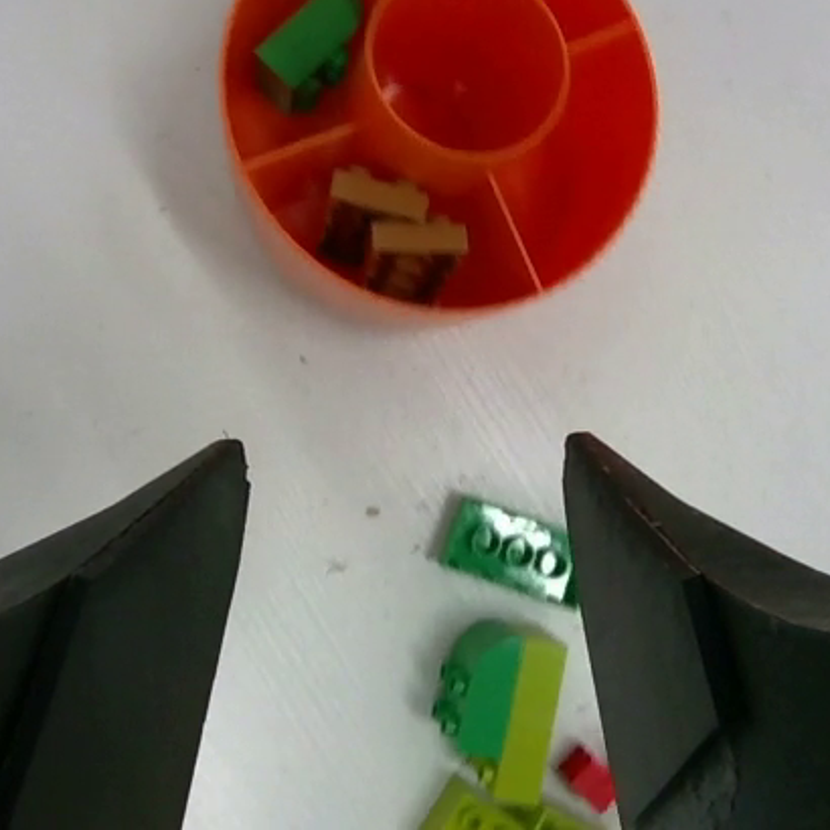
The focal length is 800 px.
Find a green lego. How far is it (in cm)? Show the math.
Pixel: (304, 51)
Opposite edges: (267, 95), (361, 0)
Apparent span = sqrt((361 - 267)^2 + (95 - 0)^2) = 134 px
Actual span ≈ 4.9 cm
Distance = focal length * actual span / apparent span = 800 * 4.9 / 134 = 29.3 cm
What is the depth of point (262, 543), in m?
0.33
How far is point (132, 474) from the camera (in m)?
0.32
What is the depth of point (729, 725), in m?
0.07
